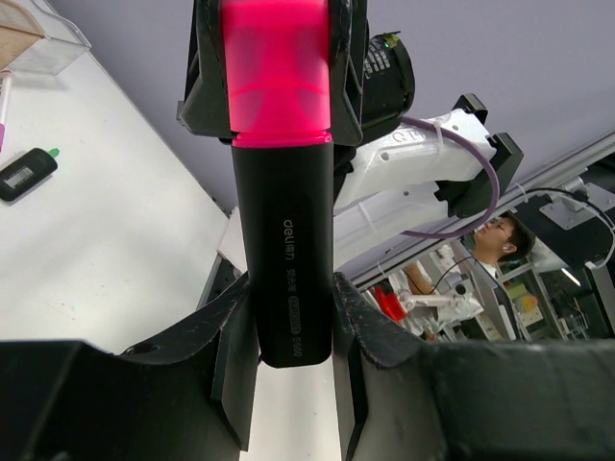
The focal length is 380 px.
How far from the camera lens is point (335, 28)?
0.305 ft

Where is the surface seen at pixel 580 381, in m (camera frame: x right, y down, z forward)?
(0.023, 0.012, 0.032)

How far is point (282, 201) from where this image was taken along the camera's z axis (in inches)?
4.13

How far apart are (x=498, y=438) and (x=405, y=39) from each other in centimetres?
71.3

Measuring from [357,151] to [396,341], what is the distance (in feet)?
0.855

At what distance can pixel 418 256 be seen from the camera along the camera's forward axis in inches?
32.16

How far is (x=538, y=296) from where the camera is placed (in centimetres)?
414.7

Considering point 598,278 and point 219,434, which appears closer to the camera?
point 219,434

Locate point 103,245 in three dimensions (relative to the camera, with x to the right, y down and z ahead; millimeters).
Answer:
(-225, 10, 406)

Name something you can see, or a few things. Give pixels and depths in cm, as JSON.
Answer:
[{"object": "black barrel", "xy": [286, 260], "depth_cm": 11.2}]

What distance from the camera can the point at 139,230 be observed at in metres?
0.477

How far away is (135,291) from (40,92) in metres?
0.268

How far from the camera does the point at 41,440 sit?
3.6 cm

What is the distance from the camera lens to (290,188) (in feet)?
0.339

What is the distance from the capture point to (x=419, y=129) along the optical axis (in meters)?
0.354

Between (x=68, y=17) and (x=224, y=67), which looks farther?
(x=68, y=17)

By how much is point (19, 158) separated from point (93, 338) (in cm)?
18.6

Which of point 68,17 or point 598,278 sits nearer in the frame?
point 68,17
